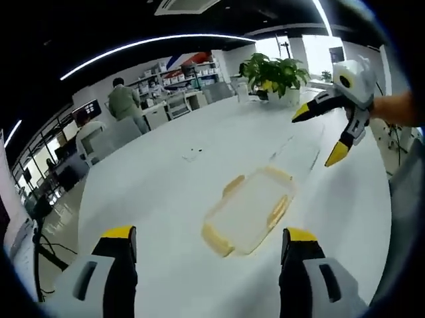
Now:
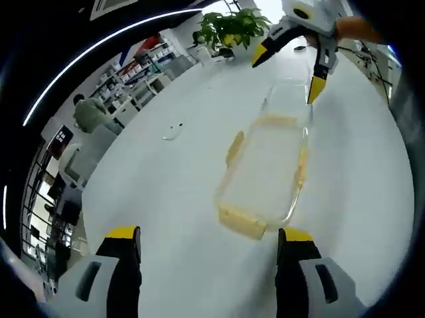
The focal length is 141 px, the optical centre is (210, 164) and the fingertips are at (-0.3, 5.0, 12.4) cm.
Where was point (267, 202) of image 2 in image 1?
[240, 233]
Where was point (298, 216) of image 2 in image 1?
[260, 253]
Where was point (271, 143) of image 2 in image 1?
[263, 190]
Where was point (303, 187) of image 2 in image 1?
[271, 231]
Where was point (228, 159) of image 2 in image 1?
[225, 191]
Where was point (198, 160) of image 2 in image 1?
[203, 184]
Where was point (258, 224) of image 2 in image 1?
[227, 245]
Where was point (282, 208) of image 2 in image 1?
[250, 241]
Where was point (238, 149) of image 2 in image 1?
[236, 186]
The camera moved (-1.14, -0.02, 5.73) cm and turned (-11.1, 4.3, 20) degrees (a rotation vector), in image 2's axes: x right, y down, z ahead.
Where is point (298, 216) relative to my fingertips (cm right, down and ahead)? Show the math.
Match in image 1: (260, 253)
Lens distortion: large, but it has little effect on this depth
Corrected for the turn = (260, 253) rotated by (11.1, -4.3, -20) degrees = (265, 200)
Shift in x = 265 - 298 = -33 px
Pixels from centre = 265 - 210 = 55 px
Depth = (focal length * move right - pixels from centre * move ahead) / shift = (141 * (-1.14) - 55 * 5.73) / (-33) = (-160.74 - 315.15) / (-33) = -475.89 / (-33) = 14.4 cm
Right of the camera ≈ 11.2 cm
Down from the camera ≈ 6.7 cm
From the fingertips = (right, down, depth) - fingertips = (11.2, 6.7, 14.4) - (-0.3, 5.0, 12.4) = (11.5, 1.7, 2.0) cm
Would the fingertips close on that exact spot? no
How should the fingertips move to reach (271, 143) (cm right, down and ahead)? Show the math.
Match in image 1: (263, 190)
Lens distortion: small
Corrected for the turn = (263, 190) rotated by (11.1, -4.3, -20) degrees = (252, 145)
Shift in x = 252 - 271 = -19 px
Pixels from centre = 252 - 210 = 42 px
Depth = (focal length * move right - pixels from centre * move ahead) / shift = (141 * (-1.14) - 42 * 5.73) / (-19) = (-160.74 - 240.66) / (-19) = -401.4 / (-19) = 21.1 cm
Right of the camera ≈ 10.0 cm
Down from the camera ≈ -3.4 cm
From the fingertips = (right, down, depth) - fingertips = (10.0, -3.4, 21.1) - (-0.3, 5.0, 12.4) = (10.3, -8.4, 8.7) cm
Would the fingertips close on that exact spot? no
